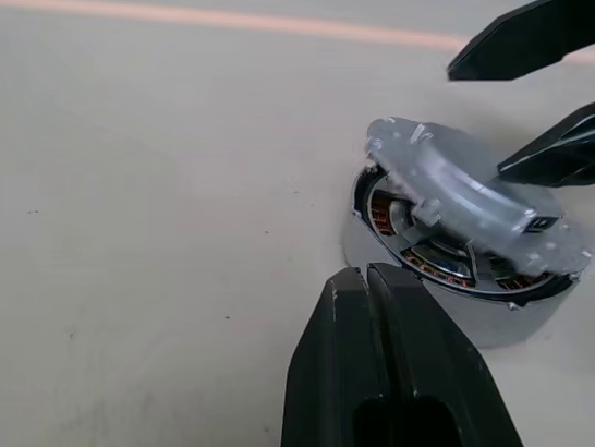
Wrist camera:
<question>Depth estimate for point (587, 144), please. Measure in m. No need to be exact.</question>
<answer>0.14 metres</answer>
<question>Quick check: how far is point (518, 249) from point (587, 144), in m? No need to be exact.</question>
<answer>0.04 metres</answer>
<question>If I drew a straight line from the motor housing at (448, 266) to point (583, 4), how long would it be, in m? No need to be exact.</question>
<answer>0.13 metres</answer>
